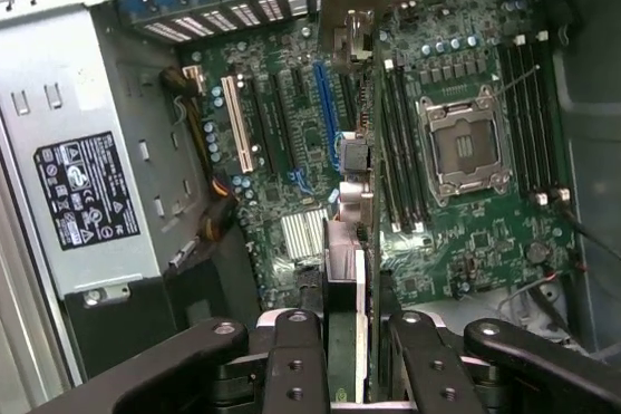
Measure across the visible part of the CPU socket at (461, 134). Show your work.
Real size ≈ 8.3 cm
Edges: (456, 102), (472, 191)
Apparent size = √((472 − 456)² + (191 − 102)²) = 90 px
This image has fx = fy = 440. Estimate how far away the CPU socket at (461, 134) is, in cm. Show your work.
Depth = focal length × real size / apparent size = 440 × 8.3 / 90 = 40.6 cm
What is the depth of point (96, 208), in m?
0.262
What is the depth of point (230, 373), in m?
0.098
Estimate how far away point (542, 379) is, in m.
0.090
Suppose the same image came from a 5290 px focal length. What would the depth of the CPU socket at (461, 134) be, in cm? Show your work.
Depth = focal length × real size / apparent size = 5290 × 8.3 / 90 = 487.9 cm
